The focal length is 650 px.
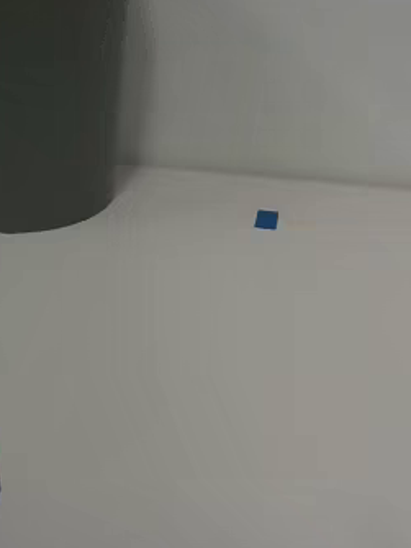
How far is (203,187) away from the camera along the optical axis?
62.9cm

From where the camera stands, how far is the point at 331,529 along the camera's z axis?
0.924ft

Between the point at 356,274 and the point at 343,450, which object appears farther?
the point at 356,274

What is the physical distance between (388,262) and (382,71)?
7.99 inches

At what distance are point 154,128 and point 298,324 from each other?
0.314 metres

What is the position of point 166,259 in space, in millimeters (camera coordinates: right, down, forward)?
(-30, -11, 494)

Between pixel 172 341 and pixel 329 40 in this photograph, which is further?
pixel 329 40

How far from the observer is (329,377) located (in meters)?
0.377

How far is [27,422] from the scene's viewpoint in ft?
1.093

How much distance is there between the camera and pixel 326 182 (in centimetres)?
65.9

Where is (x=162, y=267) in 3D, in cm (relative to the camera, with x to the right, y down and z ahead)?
(-3.1, -0.5, 48.3)

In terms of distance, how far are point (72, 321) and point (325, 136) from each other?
1.125 feet

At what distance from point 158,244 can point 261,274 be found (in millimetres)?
89

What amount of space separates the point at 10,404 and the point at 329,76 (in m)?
0.428

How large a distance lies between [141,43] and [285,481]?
0.453 metres

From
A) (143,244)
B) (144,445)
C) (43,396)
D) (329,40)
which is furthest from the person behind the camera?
(329,40)

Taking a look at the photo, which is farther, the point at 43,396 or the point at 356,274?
the point at 356,274

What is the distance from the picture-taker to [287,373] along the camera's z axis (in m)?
0.378

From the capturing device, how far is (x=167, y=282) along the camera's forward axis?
46.6 centimetres

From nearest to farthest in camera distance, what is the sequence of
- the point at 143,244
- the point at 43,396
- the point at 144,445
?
1. the point at 144,445
2. the point at 43,396
3. the point at 143,244

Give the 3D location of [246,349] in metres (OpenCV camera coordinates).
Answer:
(0.025, 0.047, 0.398)

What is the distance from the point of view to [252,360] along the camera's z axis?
388mm

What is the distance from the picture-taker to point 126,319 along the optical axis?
42.0 cm
